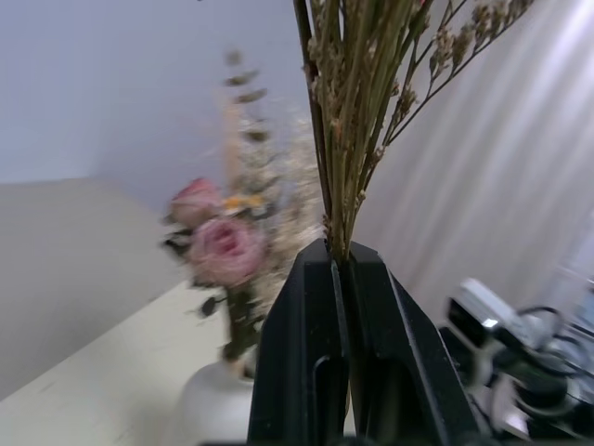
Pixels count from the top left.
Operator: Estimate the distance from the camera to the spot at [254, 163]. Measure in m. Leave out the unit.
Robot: 0.245
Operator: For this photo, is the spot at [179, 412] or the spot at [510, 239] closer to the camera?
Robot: spot at [179, 412]
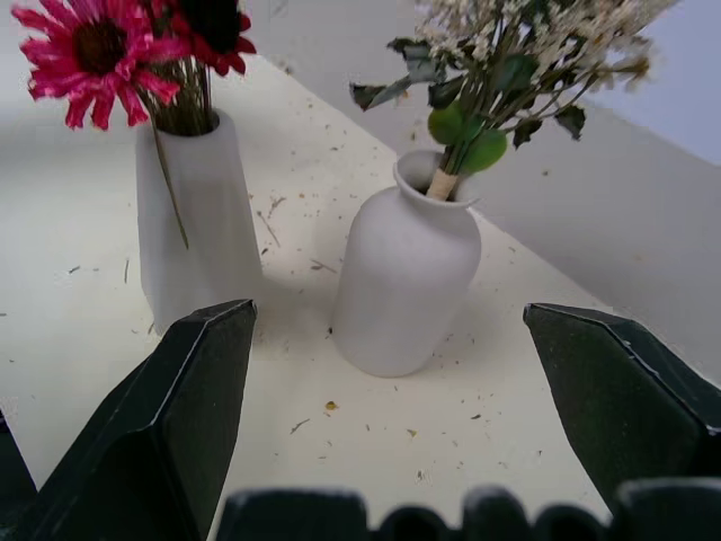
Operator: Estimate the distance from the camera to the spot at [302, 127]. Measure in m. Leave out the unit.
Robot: 0.506
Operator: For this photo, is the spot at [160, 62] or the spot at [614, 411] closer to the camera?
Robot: spot at [614, 411]
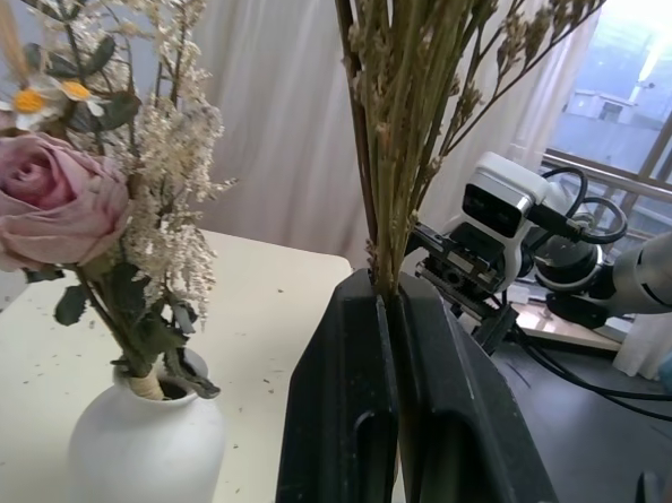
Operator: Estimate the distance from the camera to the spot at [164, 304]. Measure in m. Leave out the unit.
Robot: 0.201
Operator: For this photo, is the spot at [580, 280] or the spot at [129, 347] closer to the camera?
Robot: spot at [129, 347]
